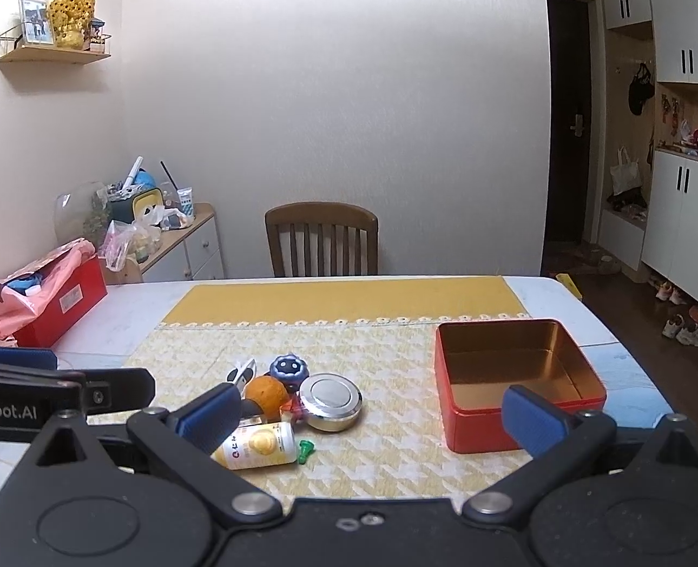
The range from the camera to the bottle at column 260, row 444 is 0.4 m.
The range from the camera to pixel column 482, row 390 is 0.5 m.
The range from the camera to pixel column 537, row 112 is 1.3 m.
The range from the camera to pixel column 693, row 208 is 1.6 m.
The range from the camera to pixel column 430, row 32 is 1.2 m.
